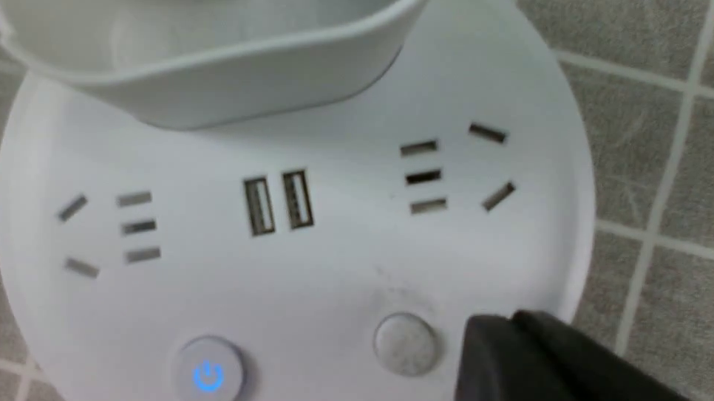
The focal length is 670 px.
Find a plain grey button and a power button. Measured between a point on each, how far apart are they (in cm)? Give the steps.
Plain grey button: pixel (406, 345), depth ≈ 14.1 cm
Power button: pixel (210, 376), depth ≈ 14.3 cm
Difference across the image ≈ 4.2 cm
Depth difference = 14.3 - 14.1 = 0.2 cm
Straight-line distance = √(difference across the image² + depth difference²) = √(4.2² + 0.2²) = 4.2 cm
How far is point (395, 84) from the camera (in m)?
0.143
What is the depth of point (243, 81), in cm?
11.0
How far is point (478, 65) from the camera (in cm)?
14.2
